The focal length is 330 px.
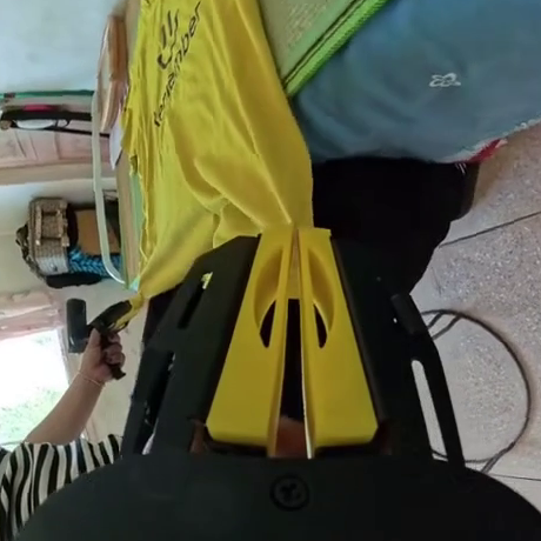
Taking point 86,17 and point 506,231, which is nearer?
point 506,231

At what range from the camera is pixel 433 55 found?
0.603ft

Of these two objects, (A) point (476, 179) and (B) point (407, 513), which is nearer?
(B) point (407, 513)

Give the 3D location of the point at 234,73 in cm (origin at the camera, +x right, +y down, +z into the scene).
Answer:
(-3.6, -18.2, 27.0)

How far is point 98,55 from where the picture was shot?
1.234m

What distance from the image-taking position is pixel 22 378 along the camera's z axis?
293.9 centimetres

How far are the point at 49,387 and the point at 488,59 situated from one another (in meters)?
4.171

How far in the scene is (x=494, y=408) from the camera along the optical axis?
2.259ft

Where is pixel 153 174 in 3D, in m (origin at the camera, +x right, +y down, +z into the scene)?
(-0.280, -0.221, 0.730)

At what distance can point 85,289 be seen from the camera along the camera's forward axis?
320.3cm

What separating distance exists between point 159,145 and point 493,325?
0.881 metres

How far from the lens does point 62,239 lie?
2459mm

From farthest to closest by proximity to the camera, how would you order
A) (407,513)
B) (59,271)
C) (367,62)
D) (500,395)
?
1. (59,271)
2. (500,395)
3. (367,62)
4. (407,513)

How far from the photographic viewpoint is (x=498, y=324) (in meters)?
0.661

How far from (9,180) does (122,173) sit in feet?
5.622

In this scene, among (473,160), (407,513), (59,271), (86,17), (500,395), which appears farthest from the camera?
(59,271)

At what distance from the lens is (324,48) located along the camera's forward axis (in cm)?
20.7

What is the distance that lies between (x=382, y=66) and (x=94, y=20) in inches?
58.26

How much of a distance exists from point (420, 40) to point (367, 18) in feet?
0.133

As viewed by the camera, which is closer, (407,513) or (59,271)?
(407,513)

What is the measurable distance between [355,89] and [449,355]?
787 millimetres

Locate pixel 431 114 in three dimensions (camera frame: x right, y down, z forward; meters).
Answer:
(0.152, -0.146, 0.265)

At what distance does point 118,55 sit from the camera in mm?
992
